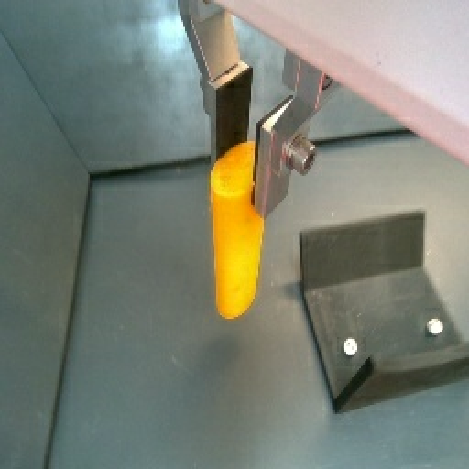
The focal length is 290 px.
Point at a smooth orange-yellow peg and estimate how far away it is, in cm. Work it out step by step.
Pixel: (239, 229)
Edges: (234, 147), (241, 312)
Apparent size = sqrt((241 - 234)**2 + (312 - 147)**2) = 165 px
Real size ~ 9.6 cm
Depth = focal length * real size / apparent size = 290 * 9.6 / 165 = 16.9 cm
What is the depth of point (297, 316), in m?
0.253
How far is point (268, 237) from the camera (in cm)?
29.3
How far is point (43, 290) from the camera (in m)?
0.235
